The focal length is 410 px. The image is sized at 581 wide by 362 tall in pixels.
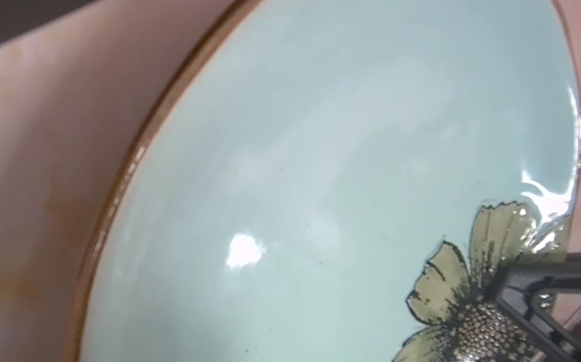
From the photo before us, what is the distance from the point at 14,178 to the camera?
7.3 centimetres

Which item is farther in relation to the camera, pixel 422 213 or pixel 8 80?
pixel 422 213

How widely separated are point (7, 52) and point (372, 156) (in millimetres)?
99

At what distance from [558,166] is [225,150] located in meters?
0.147

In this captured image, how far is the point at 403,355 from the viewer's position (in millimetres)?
168

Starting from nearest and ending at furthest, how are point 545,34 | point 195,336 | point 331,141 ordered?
point 195,336 → point 331,141 → point 545,34

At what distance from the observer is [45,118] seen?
77 millimetres

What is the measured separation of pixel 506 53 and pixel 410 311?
0.278 ft

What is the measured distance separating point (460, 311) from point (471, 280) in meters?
0.013

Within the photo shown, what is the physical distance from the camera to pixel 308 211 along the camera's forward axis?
0.120 m

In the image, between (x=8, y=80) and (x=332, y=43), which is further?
(x=332, y=43)

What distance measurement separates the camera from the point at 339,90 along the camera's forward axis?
113 millimetres

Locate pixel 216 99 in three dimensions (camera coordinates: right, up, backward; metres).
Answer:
(-0.015, 0.015, -0.085)

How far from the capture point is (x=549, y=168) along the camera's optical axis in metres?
0.186

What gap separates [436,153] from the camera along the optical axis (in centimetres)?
15.3

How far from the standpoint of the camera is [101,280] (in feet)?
0.241

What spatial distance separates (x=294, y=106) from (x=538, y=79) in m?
0.095

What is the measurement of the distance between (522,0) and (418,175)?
0.050 meters

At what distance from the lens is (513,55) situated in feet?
0.492

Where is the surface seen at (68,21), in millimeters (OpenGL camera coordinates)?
(-44, 30, -79)

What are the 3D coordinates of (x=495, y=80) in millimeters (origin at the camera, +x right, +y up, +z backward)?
(60, 28, -152)

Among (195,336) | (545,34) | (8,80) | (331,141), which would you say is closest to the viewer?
(8,80)

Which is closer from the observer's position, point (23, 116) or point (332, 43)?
point (23, 116)
